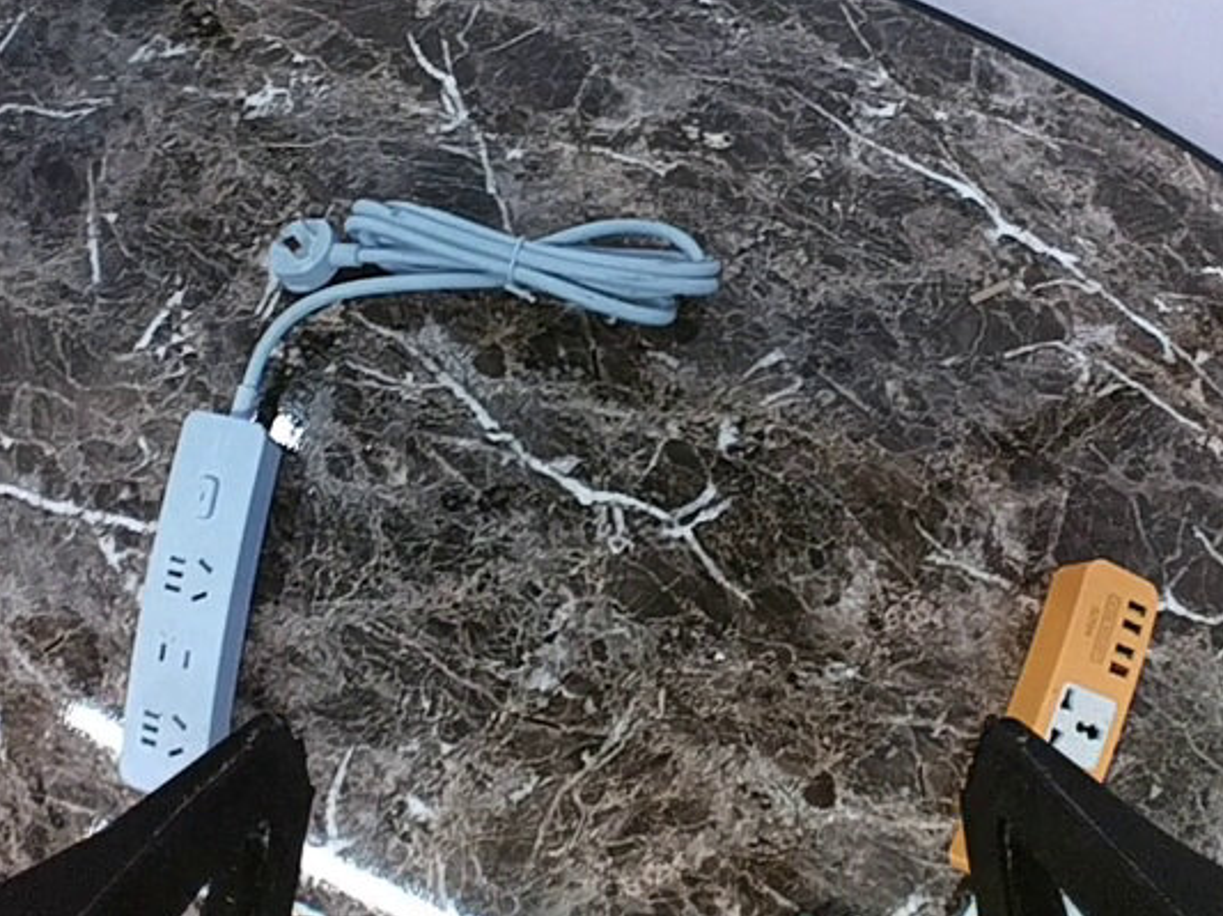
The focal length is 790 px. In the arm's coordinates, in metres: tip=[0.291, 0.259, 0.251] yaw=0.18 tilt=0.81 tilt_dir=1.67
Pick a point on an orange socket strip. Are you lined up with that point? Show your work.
Orange socket strip: pixel (1088, 646)
Spot straight below the gripper: (593, 691)
Offset right in the picture ~ 0.225 m
Offset up in the picture ~ 0.006 m
Picture right, in the arm's axes = (cos(yaw), sin(yaw)) = (cos(0.18), sin(0.18)) = (0.984, 0.179)
Picture up, in the arm's axes = (-sin(yaw), cos(yaw)) = (-0.179, 0.984)
Move = offset right * picture right + offset up * picture up = 0.225 * (0.984, 0.179) + 0.006 * (-0.179, 0.984) = (0.220, 0.046) m
Goal = tip + move = (0.291, 0.259) + (0.220, 0.046) = (0.511, 0.305) m
Distance to move = sqrt(0.220**2 + 0.046**2) = 0.225 m
Lined up (within 0.02 m)? 0.225 >= 0.02, so no
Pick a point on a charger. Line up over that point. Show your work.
Charger: pixel (425, 251)
Spot straight below the gripper: (593, 691)
Offset right in the picture ~ -0.081 m
Offset up in the picture ~ 0.188 m
Picture right, in the arm's axes = (cos(yaw), sin(yaw)) = (cos(0.18), sin(0.18)) = (0.984, 0.179)
Picture up, in the arm's axes = (-sin(yaw), cos(yaw)) = (-0.179, 0.984)
Move = offset right * picture right + offset up * picture up = -0.081 * (0.984, 0.179) + 0.188 * (-0.179, 0.984) = (-0.113, 0.170) m
Goal = tip + move = (0.291, 0.259) + (-0.113, 0.170) = (0.178, 0.429) m
Distance to move = sqrt((-0.113)**2 + 0.170**2) = 0.204 m
Lined up already (within 0.02 m)? 0.204 >= 0.02, so no
